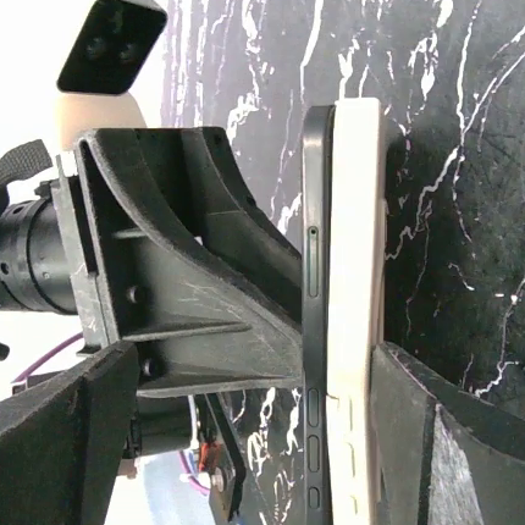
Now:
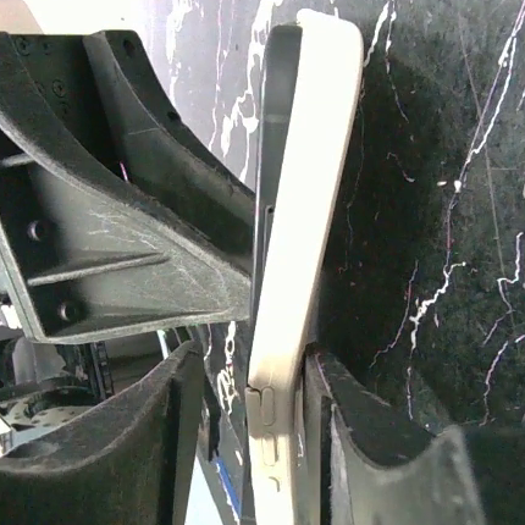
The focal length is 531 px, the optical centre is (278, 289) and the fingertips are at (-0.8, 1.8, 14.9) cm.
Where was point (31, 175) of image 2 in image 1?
[135, 246]
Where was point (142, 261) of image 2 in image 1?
[226, 328]
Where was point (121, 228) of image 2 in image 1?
[210, 298]
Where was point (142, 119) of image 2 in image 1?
[226, 201]
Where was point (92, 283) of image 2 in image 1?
[174, 344]
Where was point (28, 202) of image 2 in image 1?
[130, 269]
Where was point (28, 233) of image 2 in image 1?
[128, 296]
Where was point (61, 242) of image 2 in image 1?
[152, 306]
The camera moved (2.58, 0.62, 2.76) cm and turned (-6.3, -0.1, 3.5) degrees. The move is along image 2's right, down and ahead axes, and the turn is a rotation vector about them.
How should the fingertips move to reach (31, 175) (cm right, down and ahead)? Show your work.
Same point in image 1: (135, 246)
Lens distortion: small
With the camera's turn undone = (135, 246) rotated by (6.3, 0.1, -3.5) degrees = (130, 196)
Disparity in x = 130 - 31 = 99 px
Pixels from centre = 130 - 278 = -148 px
Depth = (focal length * move right - pixels from centre * move ahead) / disparity = (531 * 2.58 - (-148) * 2.76) / 99 = (1369.98 - (-408.48)) / 99 = 1778.46 / 99 = 18.0 cm
Right of the camera = (x - centre x) * depth / focal length = (31 - 278) * 18.0 / 531 = -8.4 cm
Down from the camera = (y - centre y) * depth / focal length = (175 - 289) * 18.0 / 531 = -3.9 cm
From the fingertips = (right, down, depth) - fingertips = (-8.4, -3.9, 18.0) - (-0.8, 1.8, 14.9) = (-7.6, -5.7, 3.1) cm
Between the fingers? no
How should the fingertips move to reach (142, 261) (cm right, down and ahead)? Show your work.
Same point in image 1: (226, 328)
Lens distortion: small
With the camera's turn undone = (226, 328) rotated by (6.3, 0.1, -3.5) degrees = (228, 273)
Disparity in x = 228 - 142 = 86 px
Pixels from centre = 228 - 278 = -50 px
Depth = (focal length * move right - pixels from centre * move ahead) / disparity = (531 * 2.58 - (-50) * 2.76) / 86 = (1369.98 - (-138)) / 86 = 1507.98 / 86 = 17.5 cm
Right of the camera = (x - centre x) * depth / focal length = (142 - 278) * 17.5 / 531 = -4.5 cm
Down from the camera = (y - centre y) * depth / focal length = (261 - 289) * 17.5 / 531 = -0.9 cm
From the fingertips = (right, down, depth) - fingertips = (-4.5, -0.9, 17.5) - (-0.8, 1.8, 14.9) = (-3.7, -2.7, 2.6) cm
Between the fingers? no
